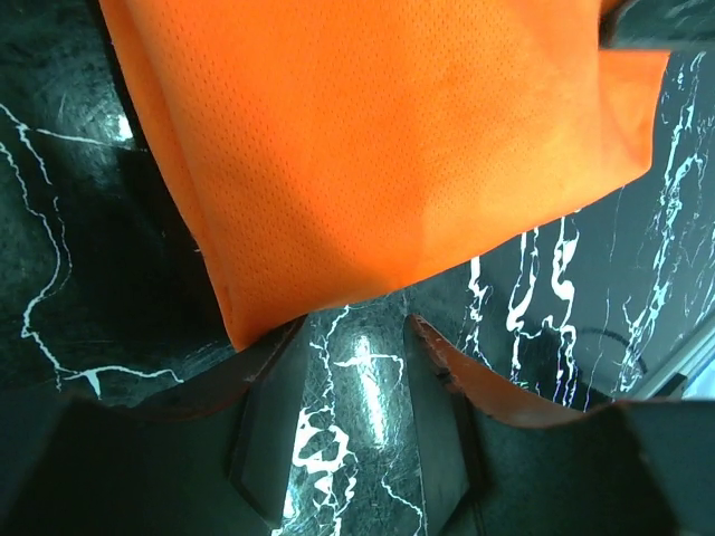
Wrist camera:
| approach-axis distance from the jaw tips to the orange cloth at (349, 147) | 1.4 cm |
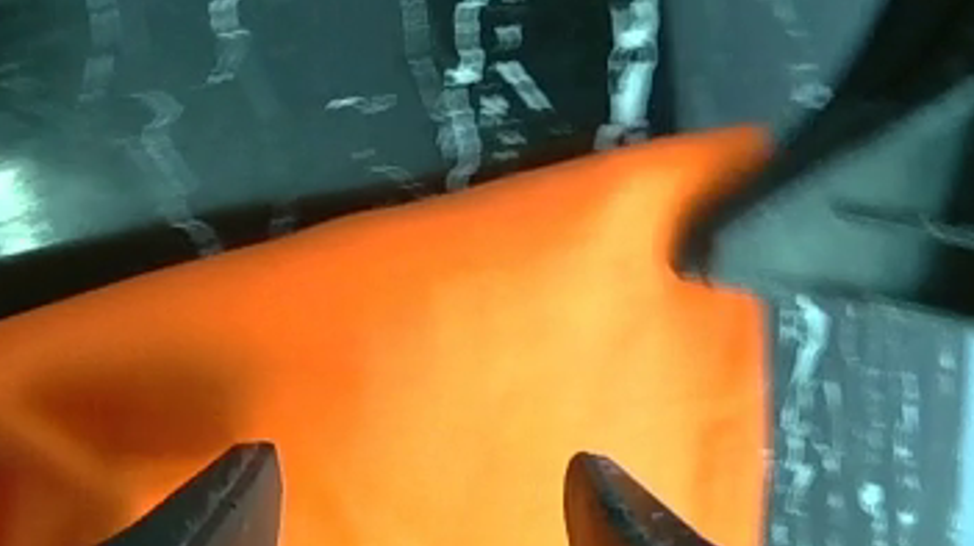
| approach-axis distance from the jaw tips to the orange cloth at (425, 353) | 3.7 cm |
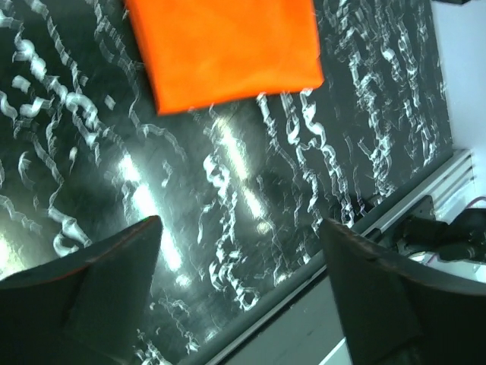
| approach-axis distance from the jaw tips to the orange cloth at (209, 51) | 22.3 cm |
